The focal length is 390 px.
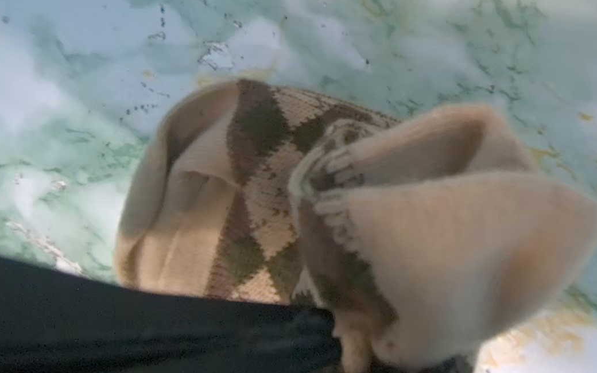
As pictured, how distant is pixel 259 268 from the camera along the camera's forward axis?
12.5 centimetres

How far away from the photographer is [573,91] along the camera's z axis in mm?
92

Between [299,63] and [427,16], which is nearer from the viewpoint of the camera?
[427,16]

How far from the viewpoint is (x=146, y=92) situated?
0.15 metres

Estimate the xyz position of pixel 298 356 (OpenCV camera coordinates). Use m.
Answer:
(0.001, 0.029, 0.079)

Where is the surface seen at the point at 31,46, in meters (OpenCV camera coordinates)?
(-0.097, -0.052, 0.172)

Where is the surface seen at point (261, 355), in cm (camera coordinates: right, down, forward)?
(-0.5, 2.7, 7.6)

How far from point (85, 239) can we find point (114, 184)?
0.03 m

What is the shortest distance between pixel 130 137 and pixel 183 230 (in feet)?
0.17

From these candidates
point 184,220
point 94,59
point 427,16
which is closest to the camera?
point 427,16

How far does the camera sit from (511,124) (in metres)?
0.10

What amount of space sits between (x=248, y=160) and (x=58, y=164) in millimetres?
100

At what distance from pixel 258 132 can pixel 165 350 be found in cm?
5.5

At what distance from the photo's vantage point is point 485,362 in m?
0.12

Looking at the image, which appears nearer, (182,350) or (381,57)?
(182,350)

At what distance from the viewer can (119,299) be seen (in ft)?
0.23

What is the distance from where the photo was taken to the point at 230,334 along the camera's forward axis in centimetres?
7.6

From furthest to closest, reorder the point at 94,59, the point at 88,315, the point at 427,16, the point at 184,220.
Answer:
1. the point at 94,59
2. the point at 184,220
3. the point at 427,16
4. the point at 88,315

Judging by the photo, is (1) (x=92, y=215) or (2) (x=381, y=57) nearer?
(2) (x=381, y=57)

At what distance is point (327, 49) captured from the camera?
0.12 meters

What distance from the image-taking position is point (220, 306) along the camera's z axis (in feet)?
0.26

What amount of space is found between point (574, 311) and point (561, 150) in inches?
1.84

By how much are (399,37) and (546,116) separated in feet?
0.16
